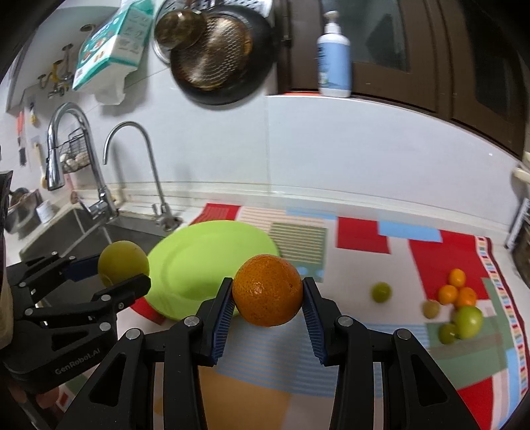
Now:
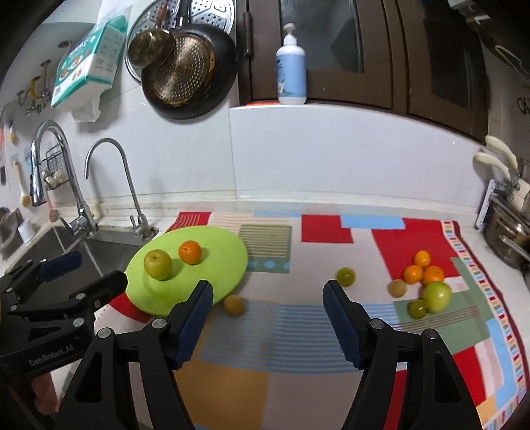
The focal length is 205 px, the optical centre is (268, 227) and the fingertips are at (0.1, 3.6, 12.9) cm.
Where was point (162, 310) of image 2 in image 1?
[179, 311]
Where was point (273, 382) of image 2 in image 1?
[294, 404]
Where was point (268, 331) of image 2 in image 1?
[293, 347]
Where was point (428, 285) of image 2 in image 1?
[461, 308]
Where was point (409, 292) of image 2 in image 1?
[442, 314]
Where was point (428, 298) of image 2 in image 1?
[459, 323]
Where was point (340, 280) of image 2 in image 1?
[374, 294]
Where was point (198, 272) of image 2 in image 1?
[223, 271]
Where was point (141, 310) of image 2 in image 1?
[156, 310]
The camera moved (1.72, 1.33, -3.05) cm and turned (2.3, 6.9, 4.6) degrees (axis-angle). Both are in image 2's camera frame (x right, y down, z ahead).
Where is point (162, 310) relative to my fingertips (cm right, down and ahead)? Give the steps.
Same point in image 1: (179, 311)
Lens distortion: large, but it has little effect on this depth
Without the rotation = (179, 311) rotated by (-2.3, -6.9, -4.6) degrees = (154, 335)
Parallax in y = 335 − 310 = 25 px
Pixels from centre = 335 − 227 = 108 px
Depth = (focal length × move down − pixels from centre × move ahead) ÷ parallax = (205 × 1.33 − 108 × (-3.05)) ÷ 25 = (272.65 − (-329.4)) ÷ 25 = 602.05 ÷ 25 = 24.1 cm
Right of the camera ≈ -14.8 cm
Down from the camera ≈ 11.6 cm
Offset = (right, down, depth) − fingertips = (-14.8, 11.6, 24.1) − (0.1, 3.6, 12.9) = (-14.9, 8.0, 11.2) cm
Between the fingers? no
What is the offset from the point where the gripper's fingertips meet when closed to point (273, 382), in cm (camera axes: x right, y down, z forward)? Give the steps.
Same point in image 1: (294, 404)
Lens distortion: too large to triangulate
Estimated depth ≈ 17.1 cm
Right of the camera ≈ 0.6 cm
Down from the camera ≈ 16.4 cm
Offset = (right, down, depth) − fingertips = (0.6, 16.4, 17.1) − (0.1, 3.6, 12.9) = (0.5, 12.8, 4.2) cm
Between the fingers? no
